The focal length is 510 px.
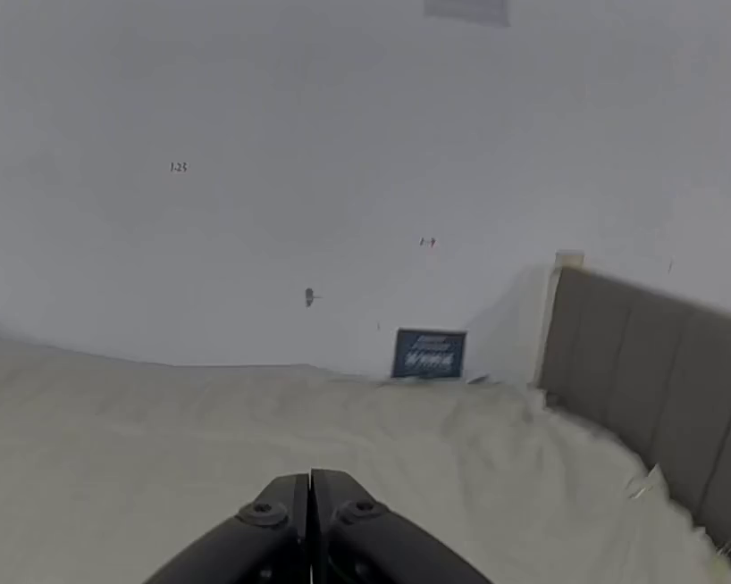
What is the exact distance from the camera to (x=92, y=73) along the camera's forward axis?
3.439 feet

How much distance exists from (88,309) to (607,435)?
3.899 ft

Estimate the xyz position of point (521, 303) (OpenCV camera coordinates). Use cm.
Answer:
(40.4, 3.2, 128.0)

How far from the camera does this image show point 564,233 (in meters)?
1.263

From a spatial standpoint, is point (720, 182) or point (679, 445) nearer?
point (679, 445)

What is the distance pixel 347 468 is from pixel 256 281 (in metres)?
0.584

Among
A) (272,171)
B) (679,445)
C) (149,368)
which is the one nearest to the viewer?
(679,445)

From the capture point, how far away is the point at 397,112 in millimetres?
1159

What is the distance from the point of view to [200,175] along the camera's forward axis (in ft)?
3.710

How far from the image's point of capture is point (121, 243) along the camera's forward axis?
3.721ft

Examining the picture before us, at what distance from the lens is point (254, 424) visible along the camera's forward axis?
86.4cm

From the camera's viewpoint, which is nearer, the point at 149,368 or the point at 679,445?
the point at 679,445

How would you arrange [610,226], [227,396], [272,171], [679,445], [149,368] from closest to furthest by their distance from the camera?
1. [679,445]
2. [227,396]
3. [149,368]
4. [272,171]
5. [610,226]

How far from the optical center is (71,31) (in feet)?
3.338

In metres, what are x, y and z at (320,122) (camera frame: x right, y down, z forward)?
(-0.103, -0.396, 1.142)

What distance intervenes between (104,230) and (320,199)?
539mm

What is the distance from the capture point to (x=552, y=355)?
1.128 meters

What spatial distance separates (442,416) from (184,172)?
0.796 metres

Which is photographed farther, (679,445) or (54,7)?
(54,7)

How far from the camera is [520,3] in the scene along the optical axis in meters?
1.140

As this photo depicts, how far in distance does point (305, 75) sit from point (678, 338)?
955mm

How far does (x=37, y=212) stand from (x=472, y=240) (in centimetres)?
110.3

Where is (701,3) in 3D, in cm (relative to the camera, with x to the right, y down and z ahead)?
(107.5, -86.6, 119.2)
